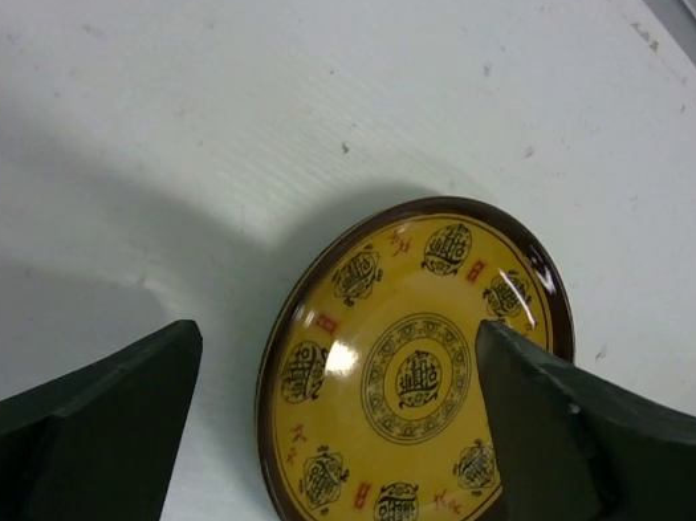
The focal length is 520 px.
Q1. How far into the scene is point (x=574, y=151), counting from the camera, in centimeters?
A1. Maybe 25.1 cm.

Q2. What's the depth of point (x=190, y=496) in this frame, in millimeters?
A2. The depth is 174 mm.

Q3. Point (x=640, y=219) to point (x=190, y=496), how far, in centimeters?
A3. Just about 25.8 cm.

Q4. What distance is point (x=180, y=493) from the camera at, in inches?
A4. 6.8 in.

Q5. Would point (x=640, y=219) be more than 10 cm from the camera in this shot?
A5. Yes

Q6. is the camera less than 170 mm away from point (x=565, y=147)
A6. No

